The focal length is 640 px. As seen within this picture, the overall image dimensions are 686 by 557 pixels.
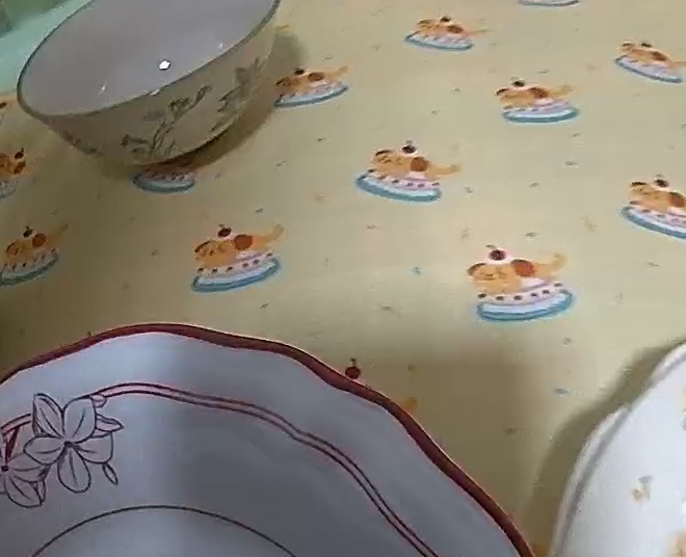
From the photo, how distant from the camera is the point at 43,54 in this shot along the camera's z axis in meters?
0.28

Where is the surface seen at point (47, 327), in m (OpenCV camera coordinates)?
(-0.133, 0.015, 0.267)

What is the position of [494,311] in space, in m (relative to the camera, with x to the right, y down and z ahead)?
(0.056, 0.012, 0.235)

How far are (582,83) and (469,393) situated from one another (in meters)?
0.19

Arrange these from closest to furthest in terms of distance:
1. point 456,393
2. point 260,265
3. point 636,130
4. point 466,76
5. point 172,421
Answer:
point 172,421 < point 456,393 < point 260,265 < point 636,130 < point 466,76

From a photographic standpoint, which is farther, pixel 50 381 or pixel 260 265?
pixel 260 265

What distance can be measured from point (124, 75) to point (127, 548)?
0.822 ft

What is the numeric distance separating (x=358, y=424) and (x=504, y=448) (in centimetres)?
10.6

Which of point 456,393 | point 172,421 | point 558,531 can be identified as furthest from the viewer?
point 456,393

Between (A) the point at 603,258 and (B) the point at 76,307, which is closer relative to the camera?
(A) the point at 603,258

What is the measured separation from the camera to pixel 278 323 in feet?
0.81

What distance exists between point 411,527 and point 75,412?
0.08m

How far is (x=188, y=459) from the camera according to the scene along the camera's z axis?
13.1 centimetres

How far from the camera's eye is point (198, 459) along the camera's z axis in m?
0.13

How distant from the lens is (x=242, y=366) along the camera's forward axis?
126 mm

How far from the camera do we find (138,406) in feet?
0.43

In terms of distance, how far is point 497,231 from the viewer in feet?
0.84

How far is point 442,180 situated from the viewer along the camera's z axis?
0.28 metres

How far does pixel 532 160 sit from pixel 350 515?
212 mm

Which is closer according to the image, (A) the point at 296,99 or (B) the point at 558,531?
(B) the point at 558,531

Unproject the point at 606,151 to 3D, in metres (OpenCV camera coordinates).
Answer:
(0.119, -0.065, 0.280)

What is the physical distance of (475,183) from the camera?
275 millimetres

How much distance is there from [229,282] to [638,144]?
0.647ft
